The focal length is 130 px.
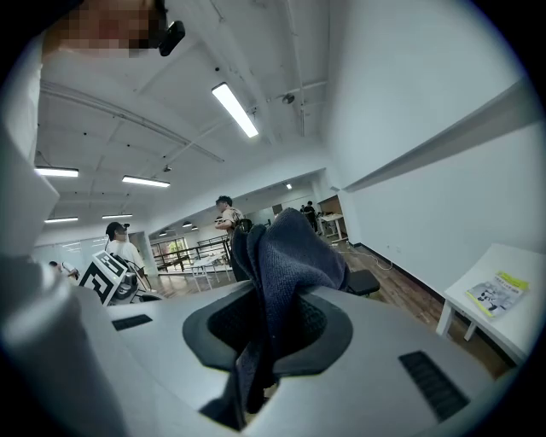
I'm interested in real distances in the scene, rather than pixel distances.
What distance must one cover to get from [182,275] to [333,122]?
6.622 meters

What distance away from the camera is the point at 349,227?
3.032 metres

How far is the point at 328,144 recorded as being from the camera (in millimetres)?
2781

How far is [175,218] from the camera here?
164.41 inches

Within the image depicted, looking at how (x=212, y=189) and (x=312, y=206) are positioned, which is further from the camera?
(x=312, y=206)

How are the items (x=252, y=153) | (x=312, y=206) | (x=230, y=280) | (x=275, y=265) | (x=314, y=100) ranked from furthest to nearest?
(x=312, y=206) → (x=252, y=153) → (x=230, y=280) → (x=314, y=100) → (x=275, y=265)

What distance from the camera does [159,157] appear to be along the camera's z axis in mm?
2596

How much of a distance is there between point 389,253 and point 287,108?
3.337 metres

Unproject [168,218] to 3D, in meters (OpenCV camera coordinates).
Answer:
(-3.978, 0.062, 4.242)

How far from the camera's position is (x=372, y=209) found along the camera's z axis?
1.957 m

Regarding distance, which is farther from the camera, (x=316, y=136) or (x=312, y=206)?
(x=312, y=206)

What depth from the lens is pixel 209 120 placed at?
2.029 meters

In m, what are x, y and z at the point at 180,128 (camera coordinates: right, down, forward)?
(-1.758, -1.728, 1.904)

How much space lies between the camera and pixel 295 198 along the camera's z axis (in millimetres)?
5058

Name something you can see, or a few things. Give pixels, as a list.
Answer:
- fabric (290,257)

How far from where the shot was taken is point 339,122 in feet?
5.767

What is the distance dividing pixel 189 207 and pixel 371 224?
516.5 centimetres

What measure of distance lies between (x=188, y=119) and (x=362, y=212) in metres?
3.937
